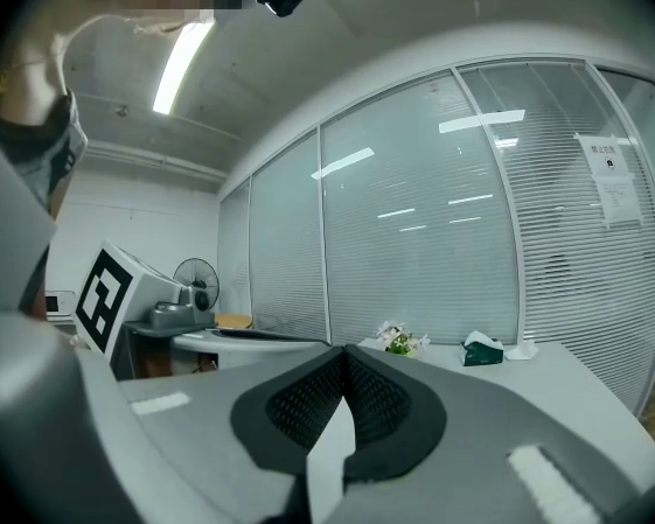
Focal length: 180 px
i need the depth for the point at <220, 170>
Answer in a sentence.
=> I'd say 240.0 centimetres.
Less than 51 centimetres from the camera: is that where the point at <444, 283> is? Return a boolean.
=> false
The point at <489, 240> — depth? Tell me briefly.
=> 58.3 centimetres or so.
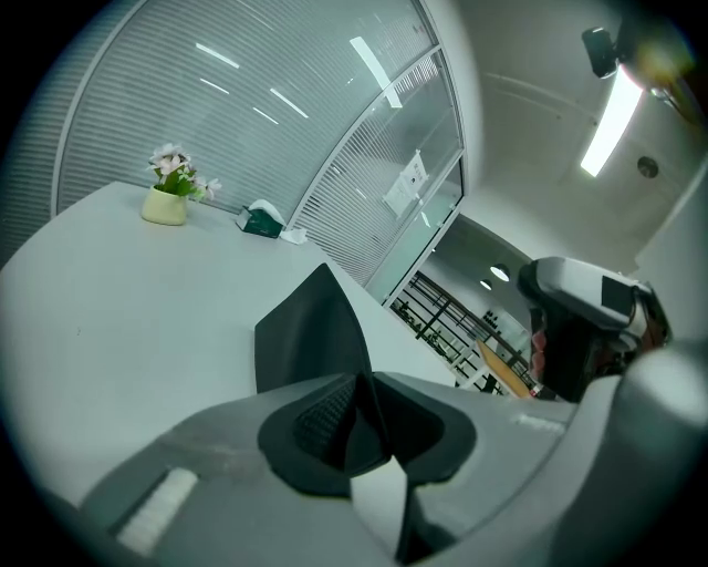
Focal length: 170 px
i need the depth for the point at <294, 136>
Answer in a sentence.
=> I'd say 53.7 centimetres.
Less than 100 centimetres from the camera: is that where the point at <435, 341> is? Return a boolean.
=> false
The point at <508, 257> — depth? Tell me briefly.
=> 324.1 centimetres or so.
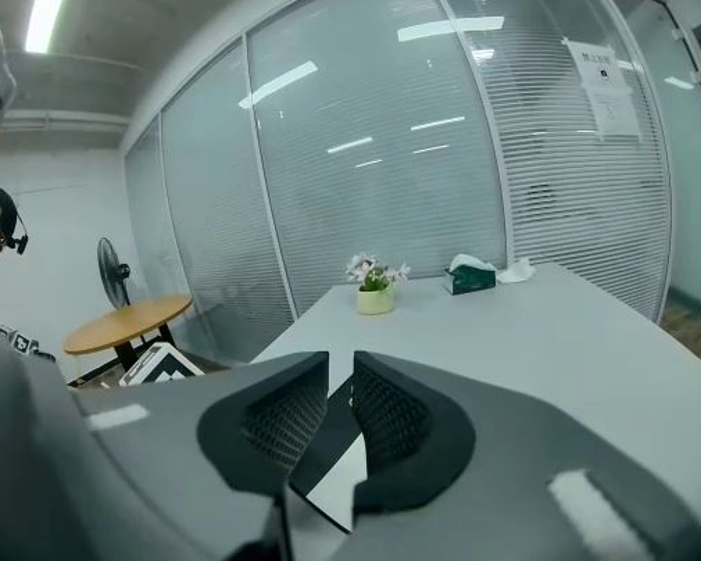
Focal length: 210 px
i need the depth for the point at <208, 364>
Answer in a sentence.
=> I'd say 176.1 centimetres.
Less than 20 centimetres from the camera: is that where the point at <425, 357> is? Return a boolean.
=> false
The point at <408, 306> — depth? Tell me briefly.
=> 66.2 centimetres or so.
